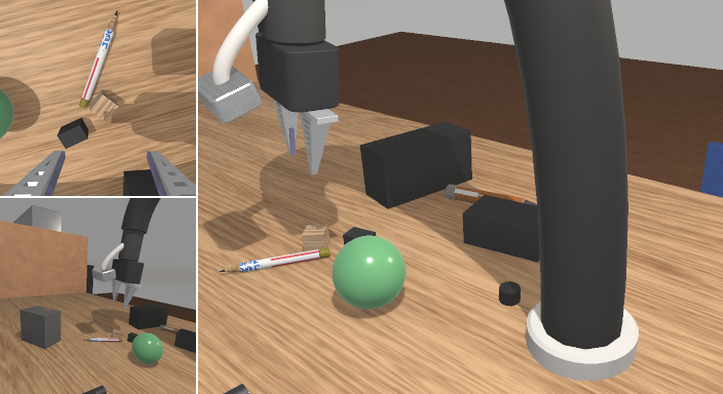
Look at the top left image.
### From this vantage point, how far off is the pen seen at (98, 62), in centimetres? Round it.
The pen seen at (98, 62) appears at a camera distance of 16 cm.

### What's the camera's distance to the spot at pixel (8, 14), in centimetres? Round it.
The camera sees the spot at pixel (8, 14) at a depth of 16 cm.

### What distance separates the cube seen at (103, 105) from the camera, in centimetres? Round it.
The cube seen at (103, 105) has a depth from the camera of 16 cm.

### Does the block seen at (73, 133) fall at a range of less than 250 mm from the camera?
yes

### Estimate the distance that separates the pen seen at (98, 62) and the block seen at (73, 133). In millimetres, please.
From the pen seen at (98, 62) to the block seen at (73, 133) it is 84 mm.

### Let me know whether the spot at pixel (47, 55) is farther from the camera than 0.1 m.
yes

